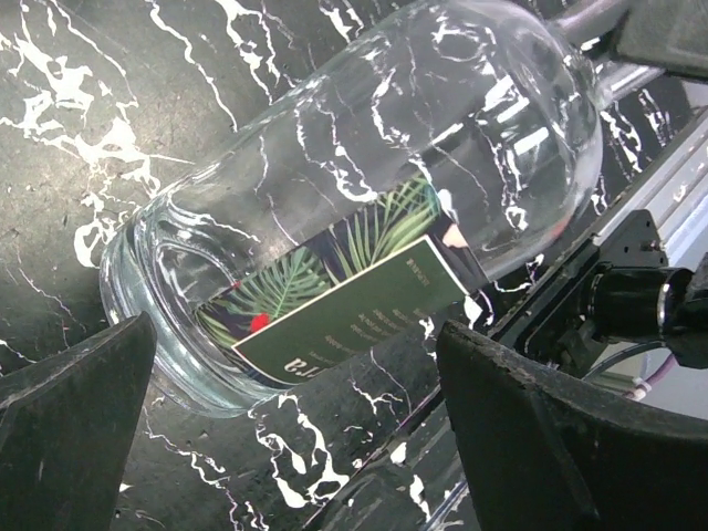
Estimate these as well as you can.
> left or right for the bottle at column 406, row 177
I'm going with right.
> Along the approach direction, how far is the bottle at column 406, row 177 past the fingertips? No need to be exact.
Roughly 2 centimeters ahead of the tips.
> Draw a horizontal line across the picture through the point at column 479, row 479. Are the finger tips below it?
No.
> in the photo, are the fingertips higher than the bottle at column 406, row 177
No.
